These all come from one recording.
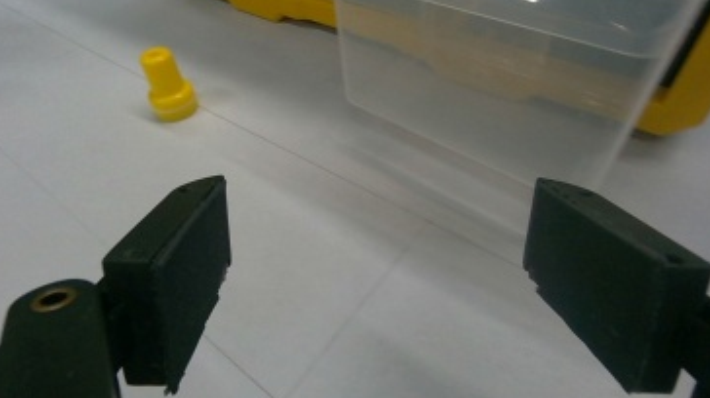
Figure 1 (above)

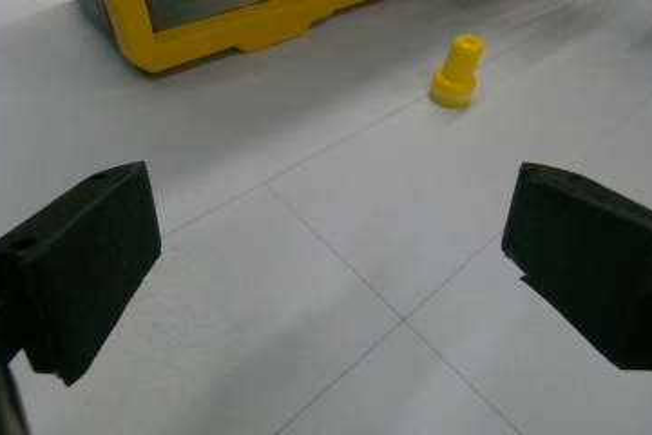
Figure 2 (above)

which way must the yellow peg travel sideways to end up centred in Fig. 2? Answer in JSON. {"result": "left"}
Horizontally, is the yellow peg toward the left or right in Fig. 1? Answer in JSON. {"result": "left"}
